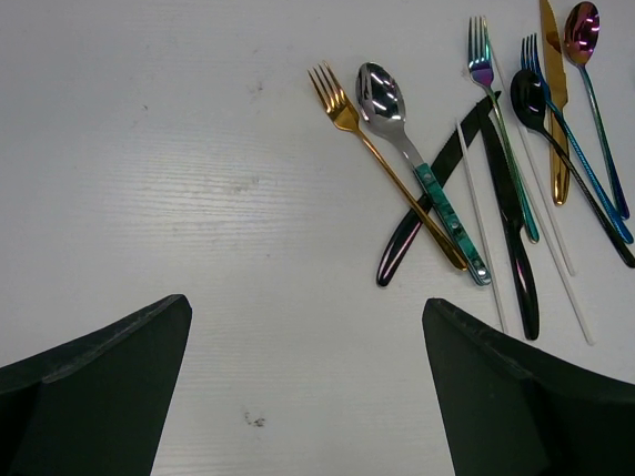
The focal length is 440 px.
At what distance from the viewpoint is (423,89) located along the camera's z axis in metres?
0.394

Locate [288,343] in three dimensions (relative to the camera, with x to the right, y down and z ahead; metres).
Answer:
(-0.023, 0.083, 0.337)

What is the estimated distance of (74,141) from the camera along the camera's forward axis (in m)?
0.344

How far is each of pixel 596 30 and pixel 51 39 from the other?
1.580ft

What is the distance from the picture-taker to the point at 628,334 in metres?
0.378

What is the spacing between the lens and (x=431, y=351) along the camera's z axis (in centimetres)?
14.0

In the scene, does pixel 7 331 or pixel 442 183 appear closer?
pixel 7 331

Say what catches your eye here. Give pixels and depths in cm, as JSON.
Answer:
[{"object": "teal handle", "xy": [439, 200], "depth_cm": 36.1}, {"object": "gold knife", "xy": [554, 94], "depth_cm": 41.0}, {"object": "gold fork", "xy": [387, 168], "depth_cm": 37.1}, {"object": "black knife", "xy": [515, 228], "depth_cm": 37.8}, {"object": "magenta spoon", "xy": [581, 33], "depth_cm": 40.8}]

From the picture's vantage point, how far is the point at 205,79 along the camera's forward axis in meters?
0.368

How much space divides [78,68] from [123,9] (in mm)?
64

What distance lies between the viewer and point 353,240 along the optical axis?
0.360 meters

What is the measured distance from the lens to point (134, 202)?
0.342 meters

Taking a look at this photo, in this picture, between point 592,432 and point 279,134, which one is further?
point 279,134

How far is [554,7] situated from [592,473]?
495 millimetres

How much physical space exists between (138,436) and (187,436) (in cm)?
23.4

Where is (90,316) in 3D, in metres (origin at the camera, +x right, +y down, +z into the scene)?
(-0.170, 0.059, 0.322)

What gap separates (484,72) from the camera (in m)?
0.402

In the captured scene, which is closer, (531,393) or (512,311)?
(531,393)
